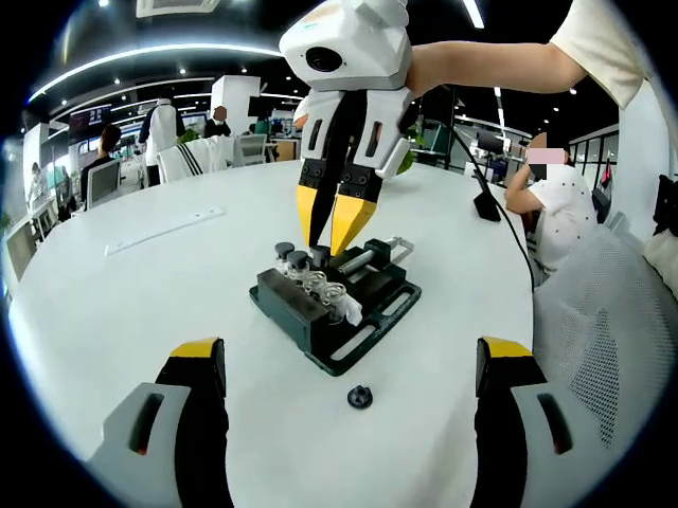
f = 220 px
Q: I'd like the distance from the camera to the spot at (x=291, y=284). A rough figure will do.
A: About 0.19 m.
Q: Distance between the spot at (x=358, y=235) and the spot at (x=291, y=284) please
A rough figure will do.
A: About 0.22 m.
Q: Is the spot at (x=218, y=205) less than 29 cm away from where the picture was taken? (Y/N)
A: N.
